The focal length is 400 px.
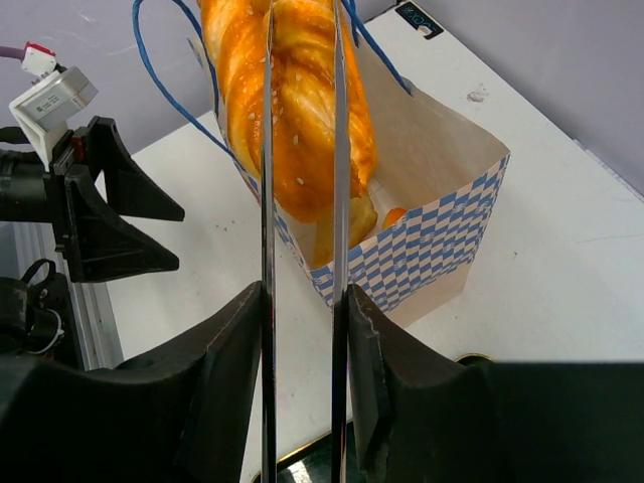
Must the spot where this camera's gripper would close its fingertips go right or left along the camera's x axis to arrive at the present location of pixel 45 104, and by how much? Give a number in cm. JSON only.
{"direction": "left", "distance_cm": 18.9}

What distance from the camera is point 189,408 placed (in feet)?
0.213

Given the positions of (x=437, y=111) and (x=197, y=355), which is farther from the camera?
(x=437, y=111)

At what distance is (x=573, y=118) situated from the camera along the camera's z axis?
0.537 m

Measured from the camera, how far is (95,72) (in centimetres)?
62.4

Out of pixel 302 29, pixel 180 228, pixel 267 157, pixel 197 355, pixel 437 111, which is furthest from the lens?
pixel 180 228

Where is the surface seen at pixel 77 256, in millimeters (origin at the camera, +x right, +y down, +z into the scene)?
(-197, 7, 315)

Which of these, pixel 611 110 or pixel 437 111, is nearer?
pixel 437 111

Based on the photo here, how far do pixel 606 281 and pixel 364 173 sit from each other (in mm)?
439

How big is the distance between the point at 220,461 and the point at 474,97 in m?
0.648

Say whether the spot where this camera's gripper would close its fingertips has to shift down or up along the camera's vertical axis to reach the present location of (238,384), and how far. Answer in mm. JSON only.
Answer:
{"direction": "down", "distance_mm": 19}

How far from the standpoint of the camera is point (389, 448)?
2.55 inches

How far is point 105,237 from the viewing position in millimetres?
322

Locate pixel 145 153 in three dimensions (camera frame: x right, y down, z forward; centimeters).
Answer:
(-32.5, -17.3, 72.1)

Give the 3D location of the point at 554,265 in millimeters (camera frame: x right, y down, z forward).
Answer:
(286, 22, 480)

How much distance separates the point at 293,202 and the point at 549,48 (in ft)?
1.688

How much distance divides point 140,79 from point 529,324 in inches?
27.62

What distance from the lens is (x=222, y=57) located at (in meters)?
0.212

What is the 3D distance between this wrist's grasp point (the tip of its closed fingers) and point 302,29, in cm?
11.0

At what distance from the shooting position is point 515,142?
22.07 inches

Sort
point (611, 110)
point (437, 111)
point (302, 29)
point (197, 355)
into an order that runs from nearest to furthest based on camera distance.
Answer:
point (197, 355) < point (302, 29) < point (437, 111) < point (611, 110)

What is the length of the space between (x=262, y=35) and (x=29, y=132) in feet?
0.654

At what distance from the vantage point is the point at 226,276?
1.885 feet

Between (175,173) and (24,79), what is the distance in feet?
0.813

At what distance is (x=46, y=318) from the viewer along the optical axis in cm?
55.9

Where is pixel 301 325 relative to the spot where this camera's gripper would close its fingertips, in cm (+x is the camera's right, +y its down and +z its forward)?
(-2.1, 8.6, 37.0)

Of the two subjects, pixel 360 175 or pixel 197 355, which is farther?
pixel 360 175
